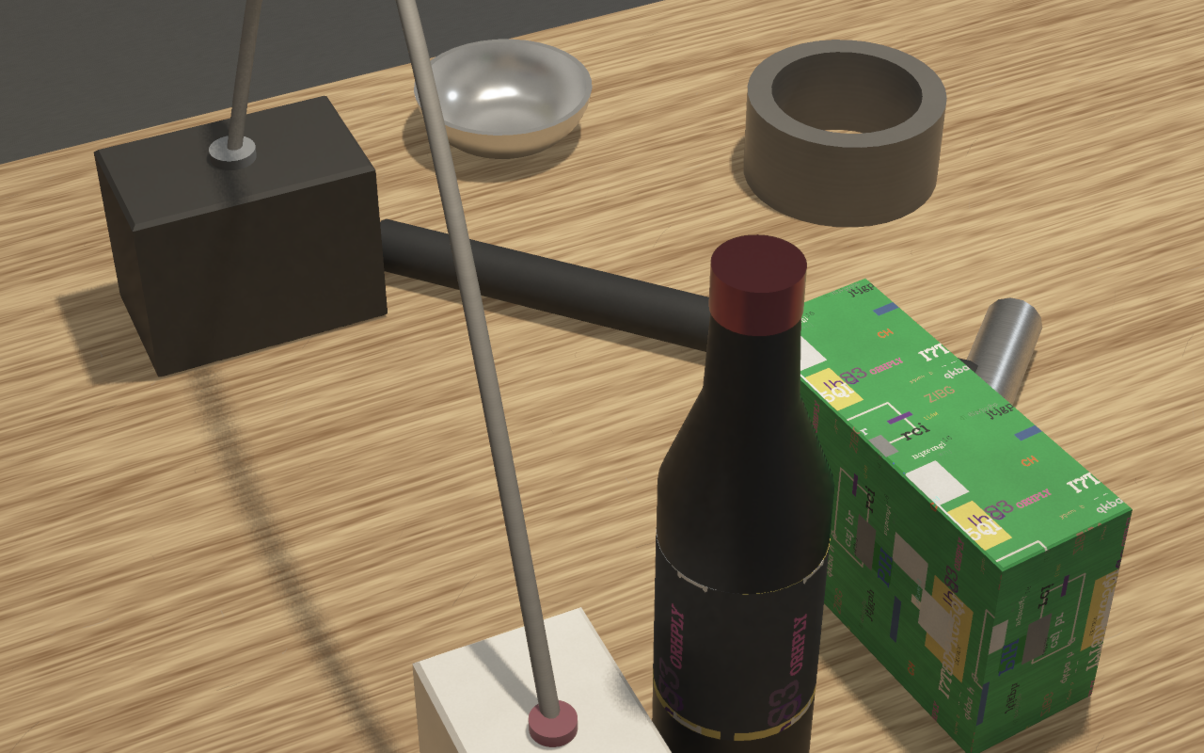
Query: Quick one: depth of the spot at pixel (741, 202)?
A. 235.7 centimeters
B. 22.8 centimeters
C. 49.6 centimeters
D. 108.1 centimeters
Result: D.
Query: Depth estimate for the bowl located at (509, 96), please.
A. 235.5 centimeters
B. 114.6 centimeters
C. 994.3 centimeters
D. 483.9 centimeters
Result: B.
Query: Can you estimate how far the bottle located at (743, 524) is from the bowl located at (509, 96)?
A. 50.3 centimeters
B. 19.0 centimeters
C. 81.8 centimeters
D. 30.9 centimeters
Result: A.
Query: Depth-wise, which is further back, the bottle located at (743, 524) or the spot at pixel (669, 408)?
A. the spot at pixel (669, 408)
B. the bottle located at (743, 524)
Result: A.
